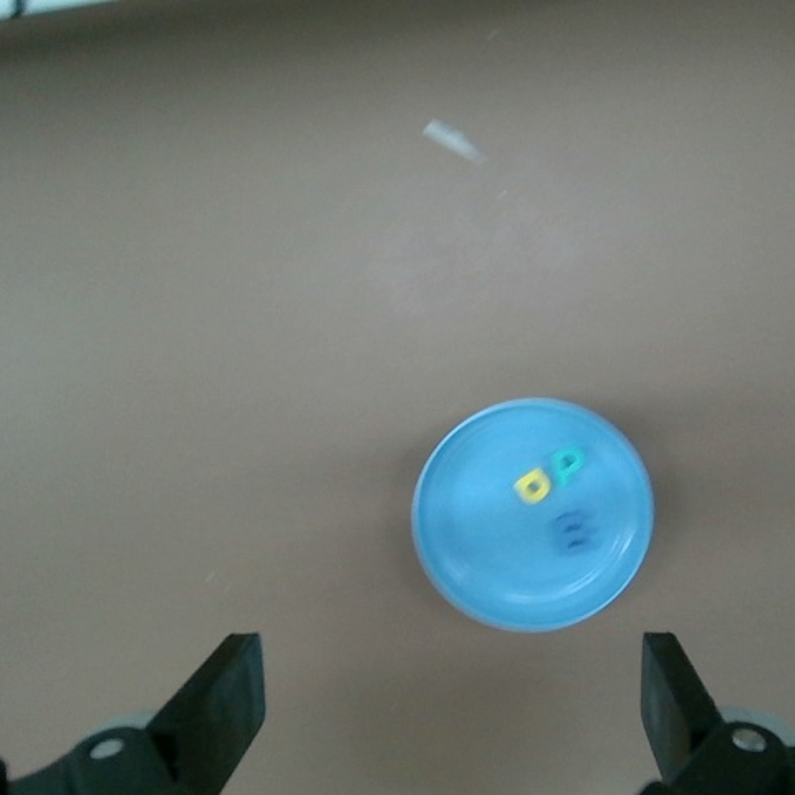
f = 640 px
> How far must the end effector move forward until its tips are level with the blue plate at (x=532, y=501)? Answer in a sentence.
The approach-axis offset between the TCP and the blue plate at (x=532, y=501) is 38.2 centimetres.
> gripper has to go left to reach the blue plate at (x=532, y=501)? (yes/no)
No
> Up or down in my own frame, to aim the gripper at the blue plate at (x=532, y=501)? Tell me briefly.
The gripper should go down.
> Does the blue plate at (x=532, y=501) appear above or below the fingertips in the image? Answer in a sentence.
In the image, the blue plate at (x=532, y=501) is above the fingertips.
